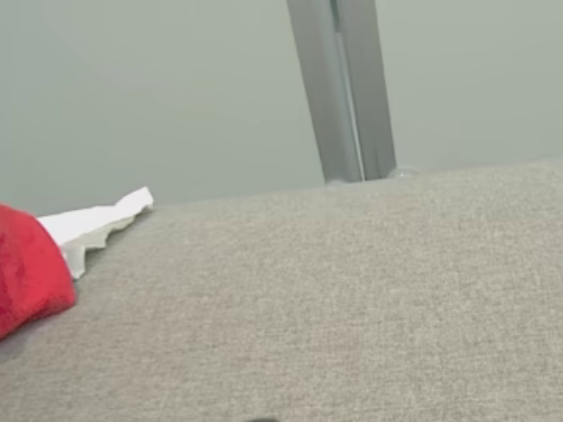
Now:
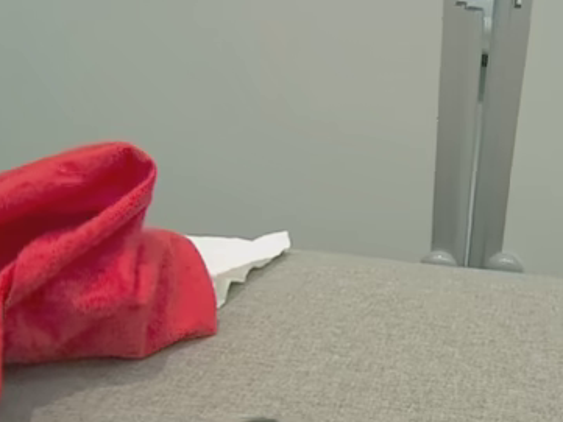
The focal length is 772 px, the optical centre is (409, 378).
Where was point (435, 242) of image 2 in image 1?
[326, 169]
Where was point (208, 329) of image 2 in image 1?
[66, 300]
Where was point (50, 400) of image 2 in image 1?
out of view
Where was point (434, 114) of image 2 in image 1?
[292, 36]
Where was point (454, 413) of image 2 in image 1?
[336, 325]
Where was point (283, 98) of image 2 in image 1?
[132, 55]
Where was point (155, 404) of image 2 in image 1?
[19, 388]
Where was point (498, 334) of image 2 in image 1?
[377, 237]
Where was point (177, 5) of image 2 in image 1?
out of view
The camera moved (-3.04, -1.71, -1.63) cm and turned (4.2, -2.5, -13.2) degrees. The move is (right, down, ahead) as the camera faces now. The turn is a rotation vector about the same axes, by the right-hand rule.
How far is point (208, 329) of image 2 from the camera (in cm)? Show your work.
Same point in image 1: (66, 300)
Lens distortion: small
Corrected for the turn = (66, 300) rotated by (-4.2, 2.5, 13.2) degrees = (128, 287)
Parallax in x = 128 - 208 = -80 px
Pixels from centre = 128 - 409 = -281 px
Depth = (focal length · move right - pixels from centre · move ahead) / parallax = (772 · (-3.04) - (-281) · (-1.63)) / (-80) = (-2346.88 - 458.03) / (-80) = -2804.91 / (-80) = 35.1 cm
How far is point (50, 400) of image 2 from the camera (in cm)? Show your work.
Same point in image 1: out of view, so can't triangulate
Depth by eye ≈ 30.5 cm
